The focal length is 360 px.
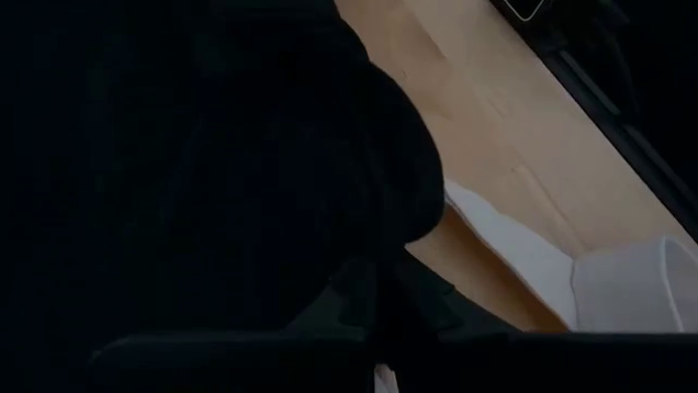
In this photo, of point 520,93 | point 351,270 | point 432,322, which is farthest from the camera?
point 520,93

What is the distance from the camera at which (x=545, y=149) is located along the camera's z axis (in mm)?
205

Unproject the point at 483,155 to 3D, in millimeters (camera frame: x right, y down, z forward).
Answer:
(77, -23, 202)

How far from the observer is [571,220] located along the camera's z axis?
7.44 inches

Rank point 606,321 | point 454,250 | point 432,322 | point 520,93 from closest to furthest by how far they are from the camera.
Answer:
point 432,322
point 606,321
point 454,250
point 520,93

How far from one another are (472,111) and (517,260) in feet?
0.311

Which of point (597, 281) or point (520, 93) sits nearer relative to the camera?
point (597, 281)

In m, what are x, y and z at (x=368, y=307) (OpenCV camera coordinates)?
(0.004, 0.021, 0.066)

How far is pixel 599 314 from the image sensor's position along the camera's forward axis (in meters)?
0.146

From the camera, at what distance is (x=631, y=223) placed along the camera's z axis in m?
0.189

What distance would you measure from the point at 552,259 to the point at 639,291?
0.034 m

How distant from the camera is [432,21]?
0.787 feet

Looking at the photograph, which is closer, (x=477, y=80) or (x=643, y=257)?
(x=643, y=257)

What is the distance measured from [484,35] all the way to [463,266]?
0.159m

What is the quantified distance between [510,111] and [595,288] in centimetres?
11.2

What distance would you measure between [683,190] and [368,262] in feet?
0.693

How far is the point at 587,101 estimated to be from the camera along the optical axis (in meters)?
0.217

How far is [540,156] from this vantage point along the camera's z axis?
0.203 metres

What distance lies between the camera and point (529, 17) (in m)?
0.225

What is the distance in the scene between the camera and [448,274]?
172mm

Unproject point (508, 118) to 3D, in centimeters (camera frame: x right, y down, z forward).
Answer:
(9.6, -4.7, 21.3)

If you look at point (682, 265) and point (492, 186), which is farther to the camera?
point (492, 186)

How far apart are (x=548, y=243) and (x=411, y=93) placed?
113 millimetres
